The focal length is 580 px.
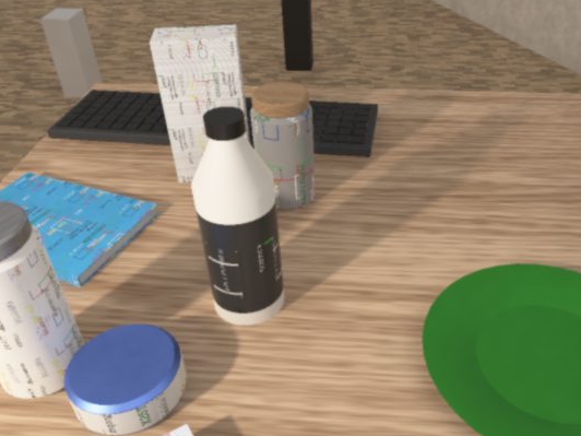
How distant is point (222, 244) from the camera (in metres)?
0.464

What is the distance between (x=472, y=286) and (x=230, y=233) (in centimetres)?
22.8

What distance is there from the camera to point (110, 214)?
0.644 metres

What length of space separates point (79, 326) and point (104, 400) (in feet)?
0.415

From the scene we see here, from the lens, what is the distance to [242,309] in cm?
50.6

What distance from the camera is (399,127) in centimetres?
79.6

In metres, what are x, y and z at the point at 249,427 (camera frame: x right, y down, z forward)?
(-0.030, 0.156, 0.434)

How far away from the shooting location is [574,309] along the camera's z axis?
49.7cm

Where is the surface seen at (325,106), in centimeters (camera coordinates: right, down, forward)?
(5.0, -15.7, 82.0)

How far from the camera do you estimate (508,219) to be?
2.024 feet

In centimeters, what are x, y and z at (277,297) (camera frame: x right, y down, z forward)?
(-1.1, 7.1, 51.9)

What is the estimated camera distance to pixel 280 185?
62.6 centimetres

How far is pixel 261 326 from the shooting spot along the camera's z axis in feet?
1.691

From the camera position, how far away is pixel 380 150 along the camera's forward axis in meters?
0.749
